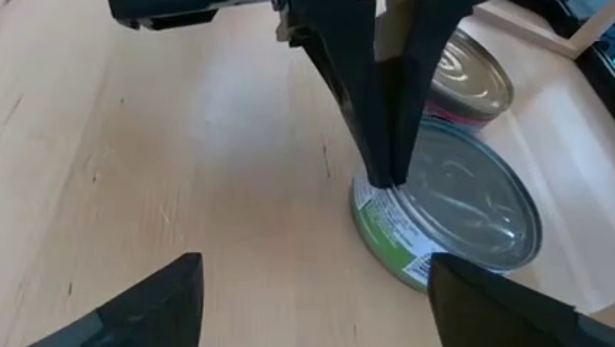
In terms of depth, which comes first from the camera: point (341, 344) or the silver can located at (453, 220)?
point (341, 344)
Say which is nearer to the lens: point (137, 155) or point (208, 2).
point (208, 2)
What's the depth of point (43, 138) in this frame (cm)?
approx. 17.0 centimeters
Please compute the straight-line distance between the silver can located at (453, 220) and point (348, 329). I need it in cm.
approx. 6.5 centimeters
Tell me the distance from the camera to point (335, 30). I need it in cm.
approx. 16.3 centimeters
distance camera point (348, 329)
I need it in cm.
approx. 17.6 centimeters
Less than 6 centimeters between the lens and point (4, 187)? True or false?
false
how far apart point (43, 138) and point (4, 187)
I need it in cm.
approx. 2.7 centimeters
